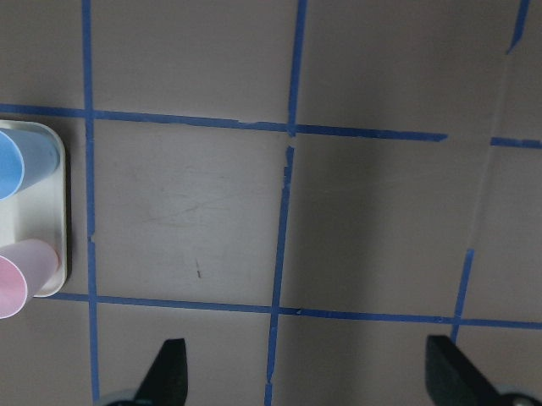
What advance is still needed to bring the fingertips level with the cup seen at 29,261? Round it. 11 inches.
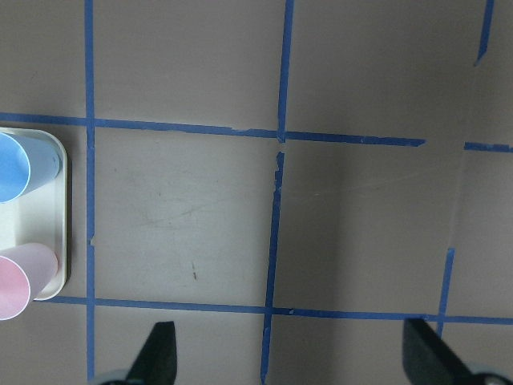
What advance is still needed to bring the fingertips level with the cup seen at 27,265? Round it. 10 inches.
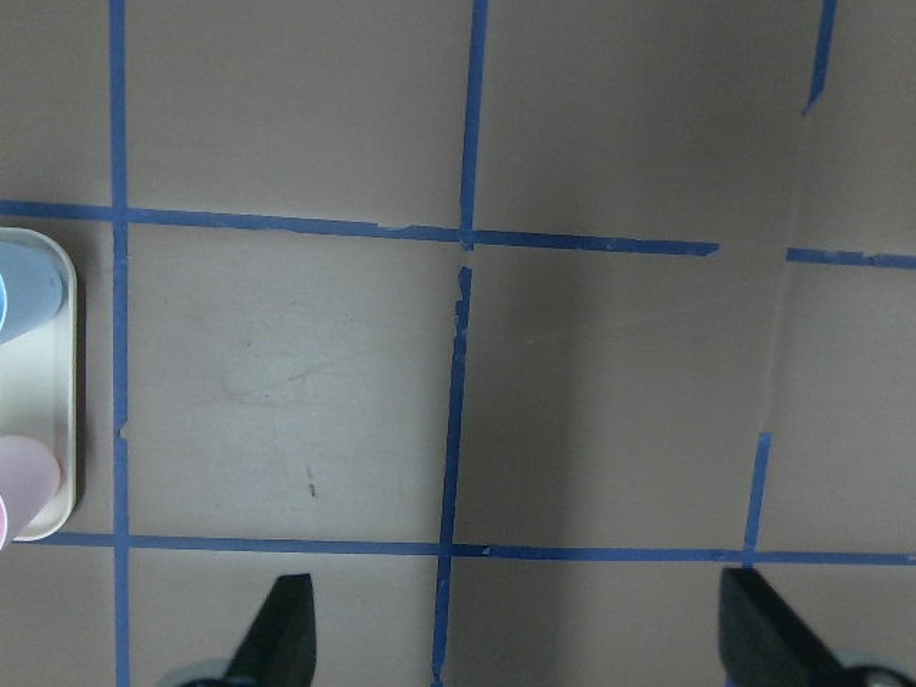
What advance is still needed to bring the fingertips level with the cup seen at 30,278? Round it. 10 inches.
